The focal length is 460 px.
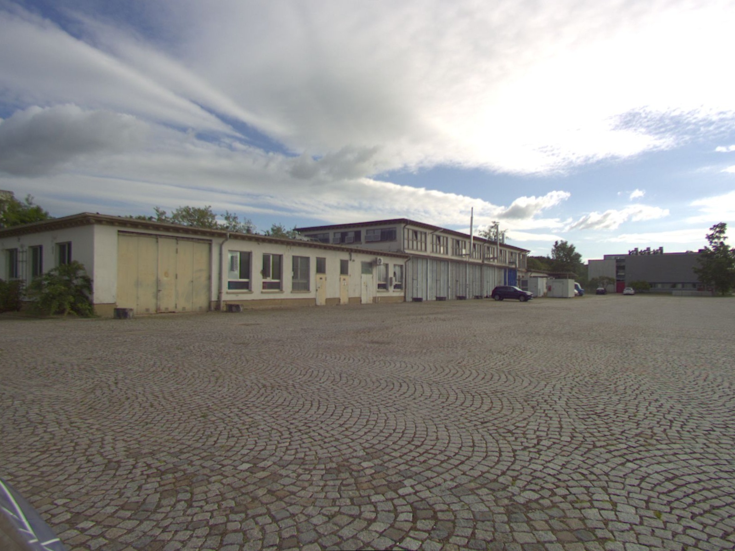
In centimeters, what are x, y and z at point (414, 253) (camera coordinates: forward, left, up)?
(4321, -448, 202)

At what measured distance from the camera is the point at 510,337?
12.7m

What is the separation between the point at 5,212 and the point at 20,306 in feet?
161

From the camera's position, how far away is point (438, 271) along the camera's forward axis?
156 feet

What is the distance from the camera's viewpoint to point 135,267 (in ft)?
69.1

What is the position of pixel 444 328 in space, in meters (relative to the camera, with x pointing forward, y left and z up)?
(14.93, -2.53, -1.70)

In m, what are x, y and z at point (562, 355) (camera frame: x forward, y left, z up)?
(8.74, -3.77, -1.50)

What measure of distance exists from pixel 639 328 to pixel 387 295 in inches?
933

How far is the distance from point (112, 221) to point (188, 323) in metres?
5.94

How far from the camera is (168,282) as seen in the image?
73.5 ft

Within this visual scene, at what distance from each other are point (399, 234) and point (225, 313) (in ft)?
70.1

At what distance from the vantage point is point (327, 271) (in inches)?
1259

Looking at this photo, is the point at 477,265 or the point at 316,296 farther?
the point at 477,265

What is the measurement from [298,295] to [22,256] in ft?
47.6

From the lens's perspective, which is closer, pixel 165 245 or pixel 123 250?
pixel 123 250

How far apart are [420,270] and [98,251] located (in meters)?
29.8

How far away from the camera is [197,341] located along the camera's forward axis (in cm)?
1163

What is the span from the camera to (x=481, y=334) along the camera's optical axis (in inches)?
521

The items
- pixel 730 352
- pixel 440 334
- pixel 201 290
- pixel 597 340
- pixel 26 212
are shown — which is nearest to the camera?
pixel 730 352

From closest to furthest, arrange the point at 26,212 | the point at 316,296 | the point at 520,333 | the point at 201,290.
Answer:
the point at 520,333
the point at 201,290
the point at 316,296
the point at 26,212

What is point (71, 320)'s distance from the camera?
18.6 metres

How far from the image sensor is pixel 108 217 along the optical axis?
1940 cm

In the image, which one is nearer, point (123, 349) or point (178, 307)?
point (123, 349)
